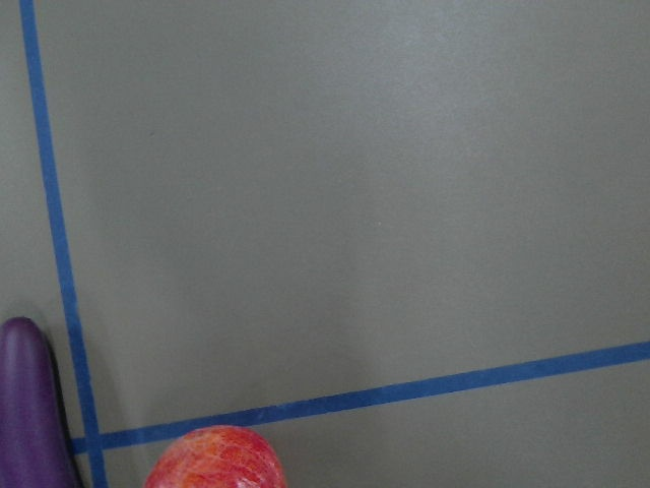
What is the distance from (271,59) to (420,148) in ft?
0.367

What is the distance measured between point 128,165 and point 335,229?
143 millimetres

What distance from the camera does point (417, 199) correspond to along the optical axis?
0.286 m

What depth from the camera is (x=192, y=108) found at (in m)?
0.305

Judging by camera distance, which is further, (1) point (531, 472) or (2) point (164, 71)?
(2) point (164, 71)

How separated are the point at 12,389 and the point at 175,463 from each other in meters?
0.118

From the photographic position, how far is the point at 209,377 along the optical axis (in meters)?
0.292

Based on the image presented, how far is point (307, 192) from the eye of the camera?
0.963 ft

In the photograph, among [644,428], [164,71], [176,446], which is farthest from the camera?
[164,71]

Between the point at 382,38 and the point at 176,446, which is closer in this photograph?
the point at 176,446

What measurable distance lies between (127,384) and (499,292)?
23.7 centimetres

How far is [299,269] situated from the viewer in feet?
0.954

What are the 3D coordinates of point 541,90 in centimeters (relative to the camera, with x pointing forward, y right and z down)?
(28.2, 13.0, -9.1)

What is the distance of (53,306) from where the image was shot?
0.306m

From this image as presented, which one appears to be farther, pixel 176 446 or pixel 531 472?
pixel 531 472

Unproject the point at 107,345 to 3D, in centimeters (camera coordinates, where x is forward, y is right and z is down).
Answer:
(30.1, -14.0, 6.6)

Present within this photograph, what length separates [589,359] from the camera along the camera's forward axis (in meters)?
0.270

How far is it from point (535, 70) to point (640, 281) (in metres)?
0.138

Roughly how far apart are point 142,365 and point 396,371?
159mm

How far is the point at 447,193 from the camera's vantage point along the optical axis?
0.284 m

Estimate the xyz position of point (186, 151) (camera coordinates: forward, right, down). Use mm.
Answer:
(303, -90, -58)

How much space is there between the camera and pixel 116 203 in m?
0.306

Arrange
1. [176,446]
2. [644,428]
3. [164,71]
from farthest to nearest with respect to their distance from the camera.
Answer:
1. [164,71]
2. [644,428]
3. [176,446]
